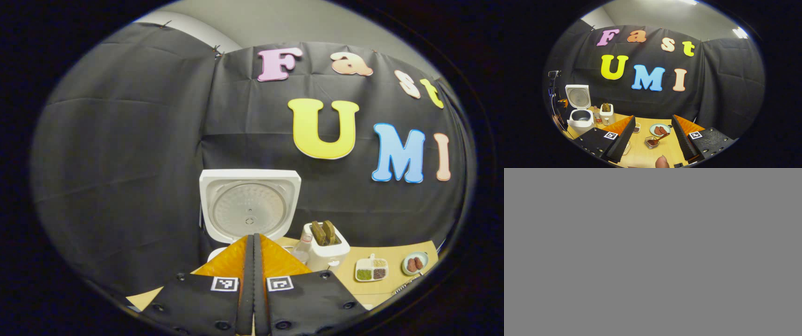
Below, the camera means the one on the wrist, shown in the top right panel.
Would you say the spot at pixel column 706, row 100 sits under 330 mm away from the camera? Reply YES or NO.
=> NO
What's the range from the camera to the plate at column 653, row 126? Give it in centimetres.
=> 61.6 cm
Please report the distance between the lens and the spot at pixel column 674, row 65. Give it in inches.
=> 32.9 in
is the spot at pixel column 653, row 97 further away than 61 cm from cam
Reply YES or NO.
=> YES
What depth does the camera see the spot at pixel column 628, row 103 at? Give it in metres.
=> 0.821 m
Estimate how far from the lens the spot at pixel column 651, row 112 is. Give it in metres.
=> 0.876 m
